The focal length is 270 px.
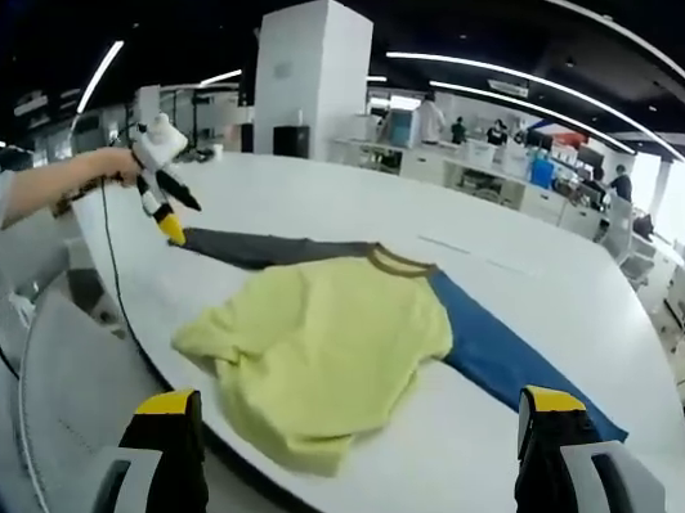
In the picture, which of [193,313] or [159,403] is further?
[193,313]

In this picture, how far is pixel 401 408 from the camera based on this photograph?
249 millimetres

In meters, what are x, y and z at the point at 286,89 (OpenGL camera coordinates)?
(-0.685, 1.984, -2.745)

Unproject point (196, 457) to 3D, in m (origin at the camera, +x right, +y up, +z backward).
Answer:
(-0.050, -0.064, -0.062)

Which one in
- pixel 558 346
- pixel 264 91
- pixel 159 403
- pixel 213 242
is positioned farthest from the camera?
pixel 264 91

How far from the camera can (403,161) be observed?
242.7 centimetres

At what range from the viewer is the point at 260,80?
2862 mm

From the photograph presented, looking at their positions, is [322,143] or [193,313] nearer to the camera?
[193,313]

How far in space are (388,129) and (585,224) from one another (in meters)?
2.062

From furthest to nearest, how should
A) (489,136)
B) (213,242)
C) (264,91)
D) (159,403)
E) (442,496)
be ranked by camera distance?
1. (489,136)
2. (264,91)
3. (213,242)
4. (442,496)
5. (159,403)

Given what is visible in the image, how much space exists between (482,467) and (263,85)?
378.9 centimetres

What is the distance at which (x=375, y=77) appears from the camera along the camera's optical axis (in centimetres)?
524.7

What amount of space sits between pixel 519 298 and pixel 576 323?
137 mm

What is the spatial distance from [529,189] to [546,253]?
5.653ft

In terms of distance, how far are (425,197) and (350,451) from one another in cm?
89.5

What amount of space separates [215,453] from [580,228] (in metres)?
2.700

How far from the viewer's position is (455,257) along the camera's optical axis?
1.812ft

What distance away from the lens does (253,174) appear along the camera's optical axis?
1120 millimetres

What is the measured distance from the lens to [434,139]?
3254 millimetres

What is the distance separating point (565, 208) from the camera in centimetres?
174.1

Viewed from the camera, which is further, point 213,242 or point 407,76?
point 407,76

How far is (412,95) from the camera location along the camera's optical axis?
537.9 cm

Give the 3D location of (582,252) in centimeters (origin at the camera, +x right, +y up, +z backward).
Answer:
(82.9, 3.2, -67.5)
